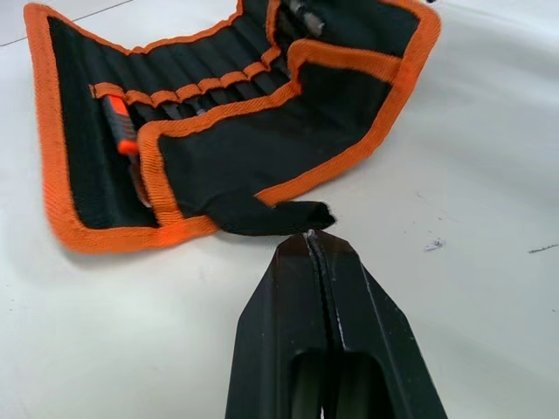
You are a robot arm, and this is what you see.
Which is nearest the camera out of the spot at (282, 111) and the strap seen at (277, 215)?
the strap seen at (277, 215)

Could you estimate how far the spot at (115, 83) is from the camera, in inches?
8 inches

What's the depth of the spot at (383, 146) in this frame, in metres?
0.18 metres

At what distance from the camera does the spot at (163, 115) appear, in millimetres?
191 millimetres

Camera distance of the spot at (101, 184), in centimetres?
15 centimetres

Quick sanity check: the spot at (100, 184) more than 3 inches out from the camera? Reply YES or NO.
YES

